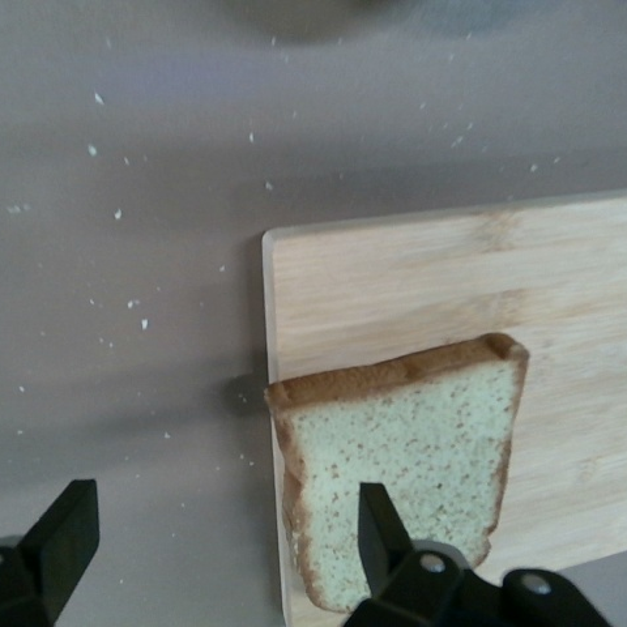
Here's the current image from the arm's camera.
shift to point the gripper at the wooden cutting board at column 576, row 341	Right 162 millimeters / up 38 millimeters.
